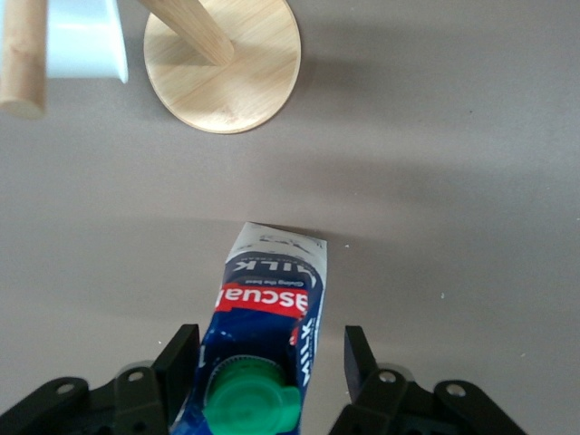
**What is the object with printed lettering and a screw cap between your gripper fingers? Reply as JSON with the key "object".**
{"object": "milk carton"}

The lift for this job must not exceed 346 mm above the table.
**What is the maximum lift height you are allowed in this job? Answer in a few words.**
346 mm

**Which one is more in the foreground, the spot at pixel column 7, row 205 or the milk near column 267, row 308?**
The milk near column 267, row 308.

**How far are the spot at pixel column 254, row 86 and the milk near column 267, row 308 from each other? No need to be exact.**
About 20 cm.

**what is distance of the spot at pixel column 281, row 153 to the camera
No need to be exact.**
About 30 cm.

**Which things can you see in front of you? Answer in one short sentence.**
I can see a milk carton, a round wooden base with a post, part of a pale object, a wooden rod and my black gripper fingers.

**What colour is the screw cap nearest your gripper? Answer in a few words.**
Green

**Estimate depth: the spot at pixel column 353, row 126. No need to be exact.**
About 29 cm.

